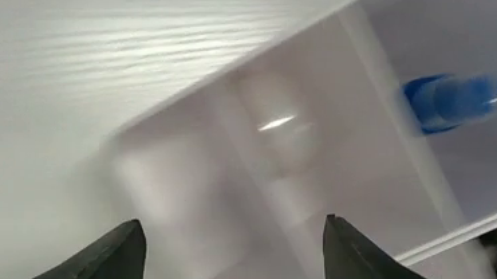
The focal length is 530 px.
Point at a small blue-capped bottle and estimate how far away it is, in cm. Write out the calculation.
Position in the image: (446, 101)
Edges: (451, 74), (468, 122)
Apparent span = sqrt((468 - 451)**2 + (122 - 74)**2) = 51 px
True span ~ 1.9 cm
Distance = focal length * true span / apparent span = 530 * 1.9 / 51 = 19.7 cm
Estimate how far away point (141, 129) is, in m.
0.28
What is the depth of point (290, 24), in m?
0.30
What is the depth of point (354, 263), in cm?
10.8
